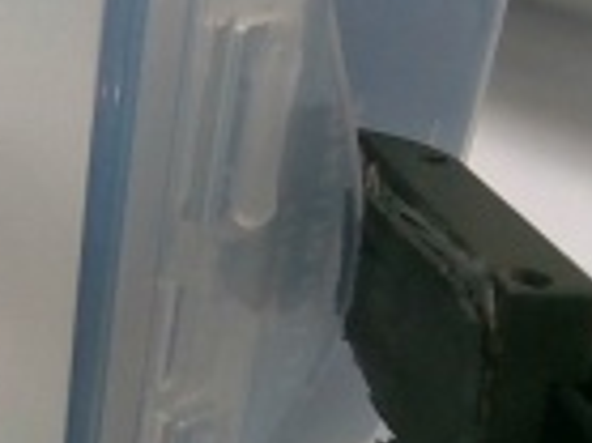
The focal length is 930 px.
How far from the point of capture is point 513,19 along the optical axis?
0.30 m

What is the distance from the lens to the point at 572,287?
0.08 metres

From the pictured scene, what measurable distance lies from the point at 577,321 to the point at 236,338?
3.6 cm

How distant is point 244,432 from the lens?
11.4 centimetres

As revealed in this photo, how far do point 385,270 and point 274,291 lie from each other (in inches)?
0.52

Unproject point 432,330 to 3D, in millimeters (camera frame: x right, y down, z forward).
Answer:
(11, 9, 88)

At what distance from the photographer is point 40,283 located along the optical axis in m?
0.10

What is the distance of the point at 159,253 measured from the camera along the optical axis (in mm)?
90

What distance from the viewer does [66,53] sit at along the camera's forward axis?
0.09 metres

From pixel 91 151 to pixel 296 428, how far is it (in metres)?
0.06

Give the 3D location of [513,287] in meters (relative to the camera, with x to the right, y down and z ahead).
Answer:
(0.016, 0.005, 0.079)

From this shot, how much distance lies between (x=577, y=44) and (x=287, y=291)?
20.7 centimetres

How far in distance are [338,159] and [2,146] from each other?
1.52 inches

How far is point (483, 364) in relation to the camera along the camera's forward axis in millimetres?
80

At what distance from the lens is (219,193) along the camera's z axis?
0.09 meters

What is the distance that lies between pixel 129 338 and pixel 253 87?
28 mm

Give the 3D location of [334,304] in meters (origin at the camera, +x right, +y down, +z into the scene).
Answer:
(0.004, 0.010, 0.118)

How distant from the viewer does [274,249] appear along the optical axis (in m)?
0.10
